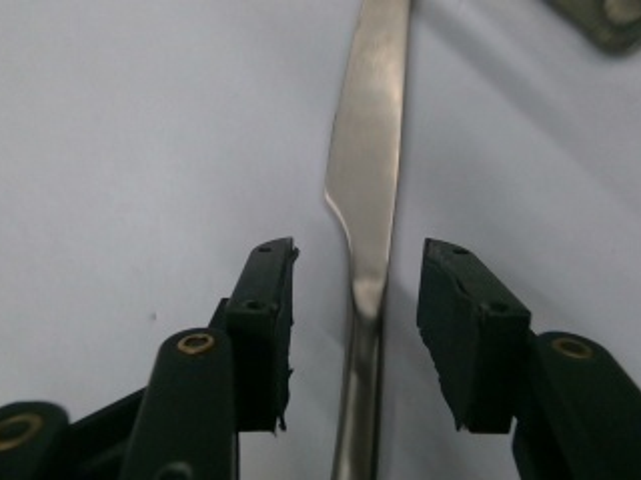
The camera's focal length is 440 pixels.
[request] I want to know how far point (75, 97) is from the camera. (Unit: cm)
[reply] I'd say 13.1cm.
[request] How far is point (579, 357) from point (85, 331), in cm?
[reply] About 12.2cm.
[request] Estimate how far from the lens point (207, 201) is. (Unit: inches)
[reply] Depth: 5.0in.
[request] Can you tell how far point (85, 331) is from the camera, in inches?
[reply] It's 4.9in away.
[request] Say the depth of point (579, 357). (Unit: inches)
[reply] Somewhere near 2.6in.
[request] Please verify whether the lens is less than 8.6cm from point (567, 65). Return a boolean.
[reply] False
